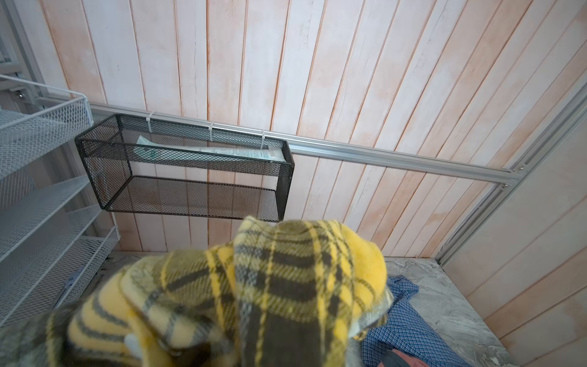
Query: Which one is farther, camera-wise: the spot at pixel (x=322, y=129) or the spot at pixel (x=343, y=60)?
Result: The spot at pixel (x=322, y=129)
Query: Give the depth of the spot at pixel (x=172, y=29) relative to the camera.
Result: About 362 mm
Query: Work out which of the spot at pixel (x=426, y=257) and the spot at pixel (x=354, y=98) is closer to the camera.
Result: The spot at pixel (x=354, y=98)
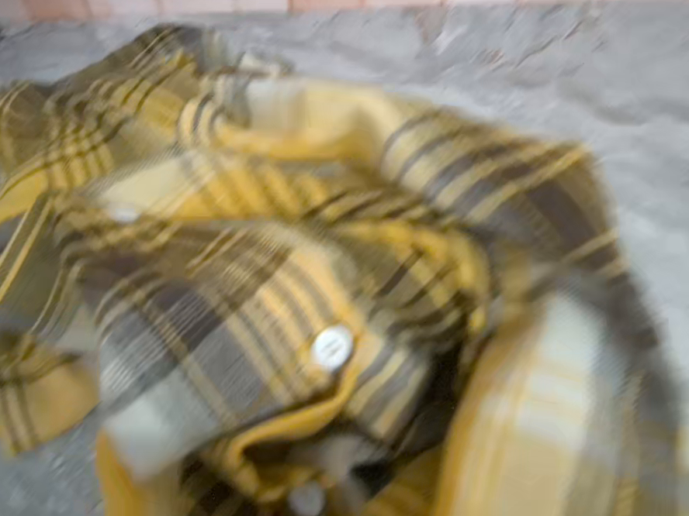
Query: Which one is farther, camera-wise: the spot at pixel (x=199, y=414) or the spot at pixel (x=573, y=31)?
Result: The spot at pixel (x=573, y=31)
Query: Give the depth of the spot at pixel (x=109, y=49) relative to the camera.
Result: About 410 mm
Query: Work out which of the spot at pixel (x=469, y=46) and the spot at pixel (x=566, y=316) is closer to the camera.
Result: The spot at pixel (x=566, y=316)
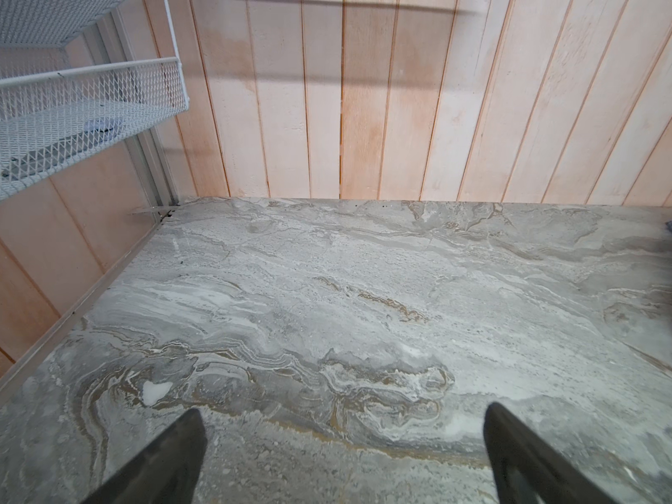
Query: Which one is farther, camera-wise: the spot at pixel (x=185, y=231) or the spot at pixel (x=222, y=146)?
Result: The spot at pixel (x=222, y=146)
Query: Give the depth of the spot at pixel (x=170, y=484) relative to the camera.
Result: About 75 mm
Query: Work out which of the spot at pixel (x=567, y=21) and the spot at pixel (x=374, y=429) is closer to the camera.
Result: The spot at pixel (x=374, y=429)
